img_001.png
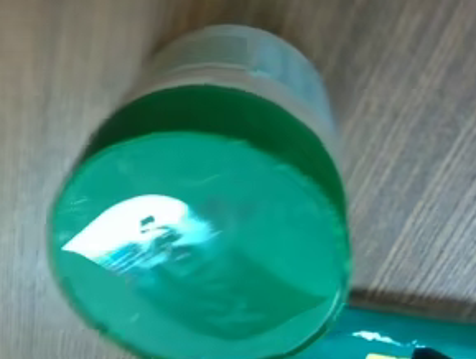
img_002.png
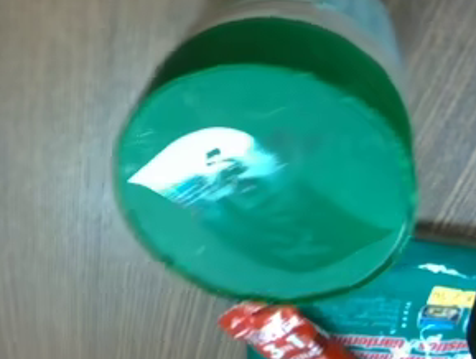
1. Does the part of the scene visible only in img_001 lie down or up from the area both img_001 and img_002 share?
up
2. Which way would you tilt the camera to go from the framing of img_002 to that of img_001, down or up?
up
